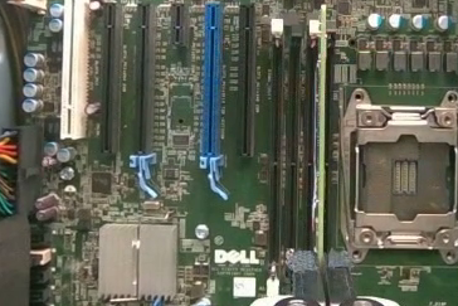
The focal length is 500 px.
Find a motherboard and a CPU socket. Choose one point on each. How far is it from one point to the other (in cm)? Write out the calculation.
Motherboard: pixel (249, 102), depth ~ 29.6 cm
CPU socket: pixel (405, 178), depth ~ 29.5 cm
Gap across the image ~ 10.3 cm
Depth gap = 29.6 - 29.5 = 0.1 cm
Distance = sqrt(gap across the image**2 + depth gap**2) = sqrt(10.3**2 + 0.1**2) = 10.3 cm
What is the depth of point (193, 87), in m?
0.301
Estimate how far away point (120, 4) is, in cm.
30.1
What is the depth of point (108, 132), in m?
0.292
